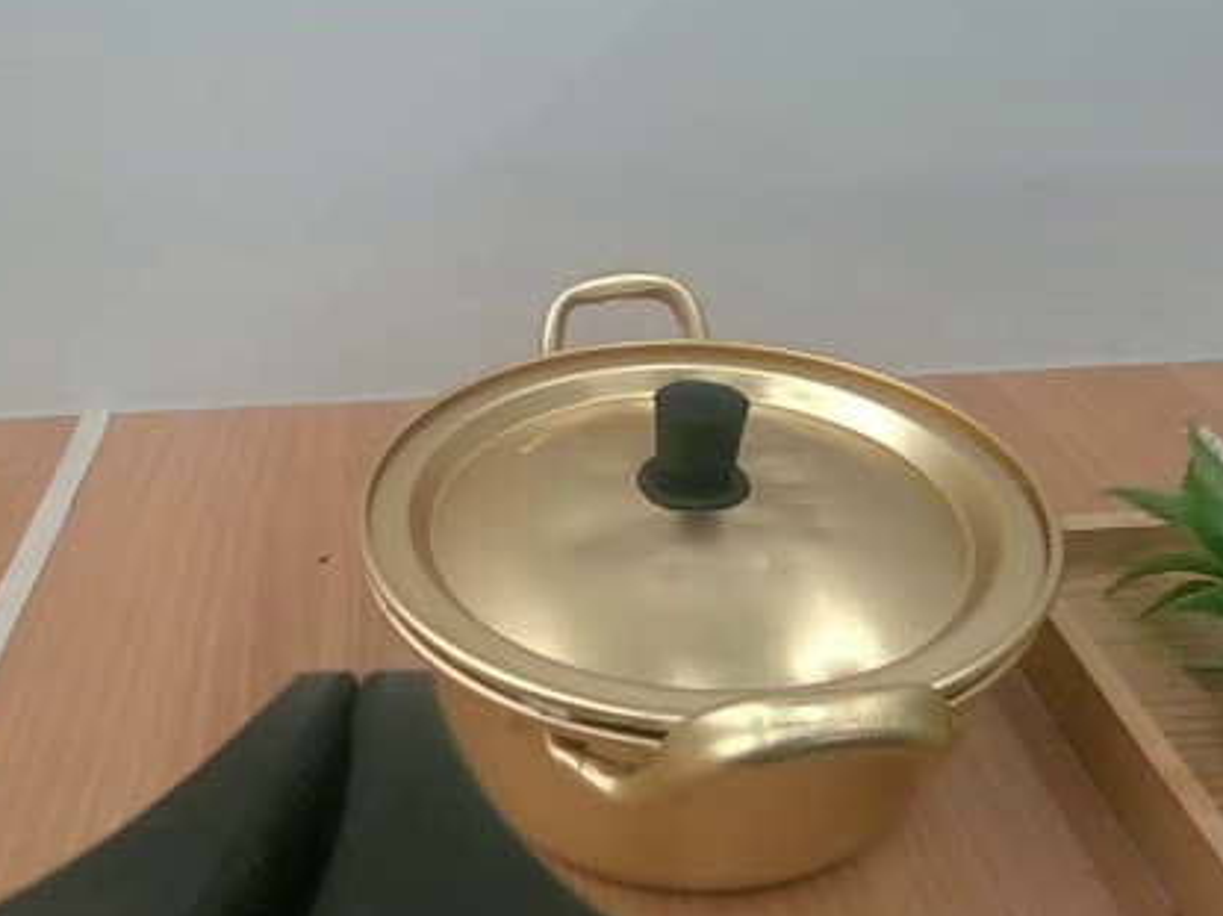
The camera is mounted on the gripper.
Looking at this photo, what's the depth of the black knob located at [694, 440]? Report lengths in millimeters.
274 millimeters
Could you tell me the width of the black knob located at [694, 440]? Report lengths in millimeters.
21 millimeters
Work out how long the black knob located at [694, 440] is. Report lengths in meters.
0.032 meters
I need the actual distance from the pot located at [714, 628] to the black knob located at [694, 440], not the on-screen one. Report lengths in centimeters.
4.9 centimeters
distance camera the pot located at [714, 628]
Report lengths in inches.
9.8 inches
